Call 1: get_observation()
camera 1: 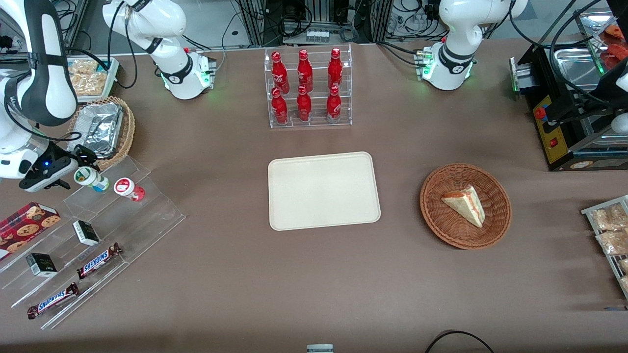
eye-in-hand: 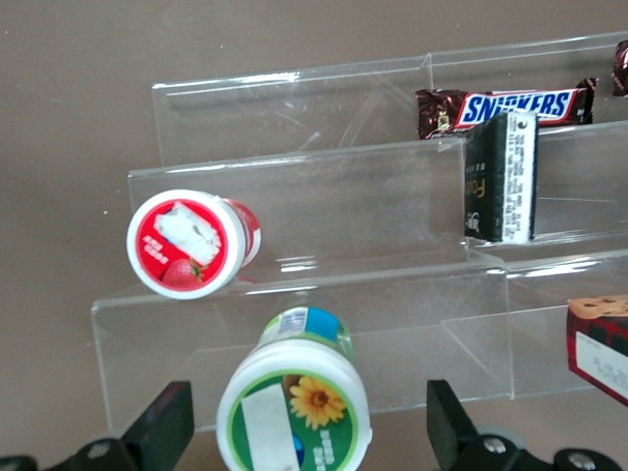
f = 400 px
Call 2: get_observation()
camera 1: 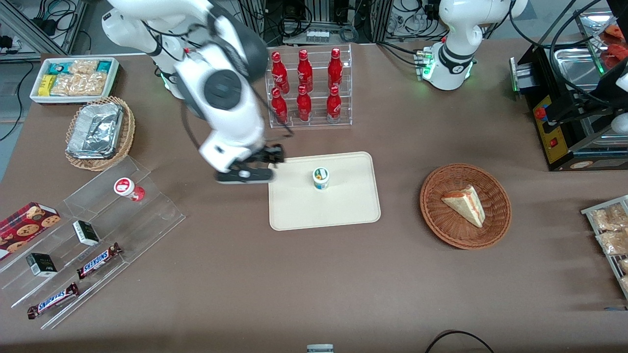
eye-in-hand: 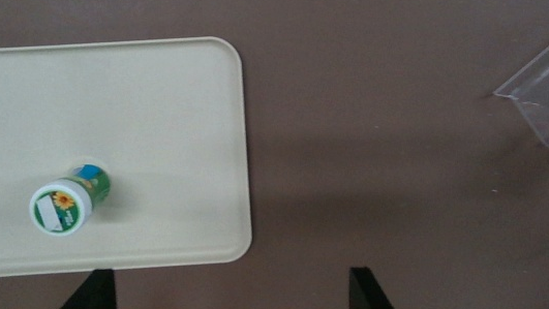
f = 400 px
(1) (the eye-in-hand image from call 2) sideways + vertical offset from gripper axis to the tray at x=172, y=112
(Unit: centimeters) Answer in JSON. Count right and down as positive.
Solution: {"right_cm": -9.2, "down_cm": -3.9}
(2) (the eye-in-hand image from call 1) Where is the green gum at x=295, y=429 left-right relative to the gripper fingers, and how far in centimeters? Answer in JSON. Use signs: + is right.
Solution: {"right_cm": -0.4}
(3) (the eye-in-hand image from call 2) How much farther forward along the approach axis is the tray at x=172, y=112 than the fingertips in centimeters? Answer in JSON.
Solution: {"estimate_cm": 31.0}
